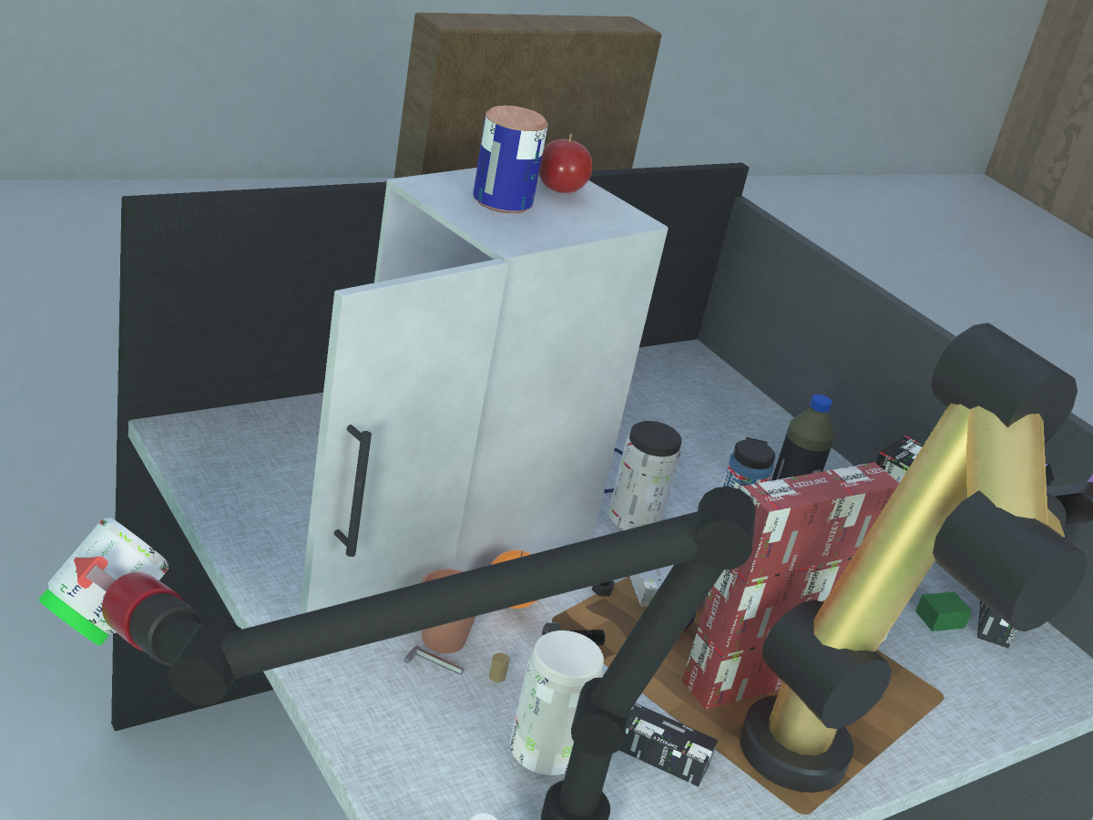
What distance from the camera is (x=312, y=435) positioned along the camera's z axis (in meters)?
1.978

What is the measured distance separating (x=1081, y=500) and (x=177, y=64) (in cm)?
327.1

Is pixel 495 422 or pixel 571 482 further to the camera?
pixel 571 482

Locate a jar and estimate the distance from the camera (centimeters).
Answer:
(90, 599), 135.5 centimeters

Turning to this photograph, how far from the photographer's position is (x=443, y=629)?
5.241 ft

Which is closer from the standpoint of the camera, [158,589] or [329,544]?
[158,589]

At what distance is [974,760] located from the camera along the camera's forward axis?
1.631 meters

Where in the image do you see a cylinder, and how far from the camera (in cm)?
[499,667], 158.5 cm

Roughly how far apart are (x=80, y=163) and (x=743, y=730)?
10.345 ft

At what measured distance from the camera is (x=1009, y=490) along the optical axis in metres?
1.317

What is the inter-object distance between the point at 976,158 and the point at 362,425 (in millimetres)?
4777

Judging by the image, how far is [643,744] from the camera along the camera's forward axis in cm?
151.8

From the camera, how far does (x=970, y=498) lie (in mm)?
1329

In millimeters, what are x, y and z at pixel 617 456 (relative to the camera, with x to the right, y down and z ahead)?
(109, 73, 2080)

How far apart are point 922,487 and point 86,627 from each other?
872 millimetres

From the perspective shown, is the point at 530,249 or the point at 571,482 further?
the point at 571,482

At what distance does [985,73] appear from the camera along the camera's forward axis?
5421mm

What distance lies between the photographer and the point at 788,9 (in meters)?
4.840

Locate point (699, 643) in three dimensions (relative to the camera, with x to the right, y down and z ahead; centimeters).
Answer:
(18.3, 28.1, 161.6)
